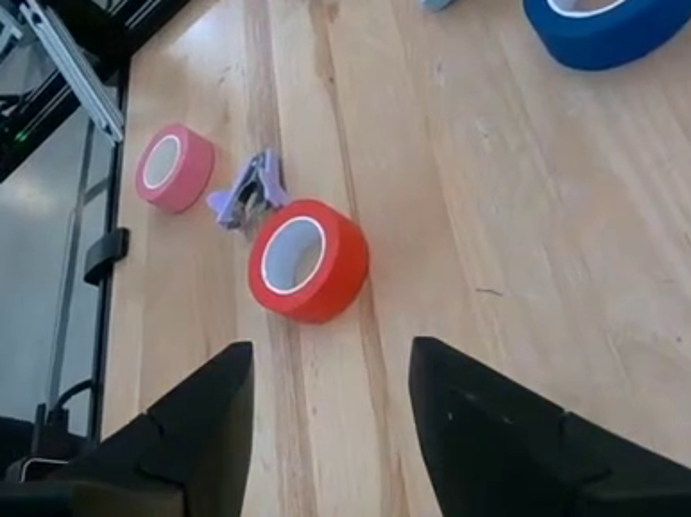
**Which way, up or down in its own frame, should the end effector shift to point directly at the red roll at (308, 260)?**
down

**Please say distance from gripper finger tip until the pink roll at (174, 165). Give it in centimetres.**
32.1

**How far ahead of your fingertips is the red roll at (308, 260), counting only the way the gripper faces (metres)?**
0.186

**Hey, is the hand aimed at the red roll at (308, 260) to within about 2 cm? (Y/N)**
N.

